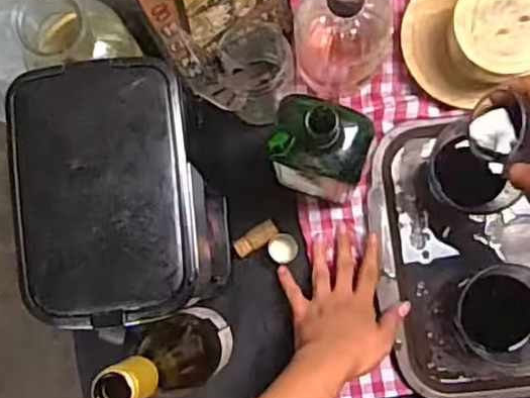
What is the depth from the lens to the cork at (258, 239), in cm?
72.6
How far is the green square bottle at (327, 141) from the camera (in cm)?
61.8
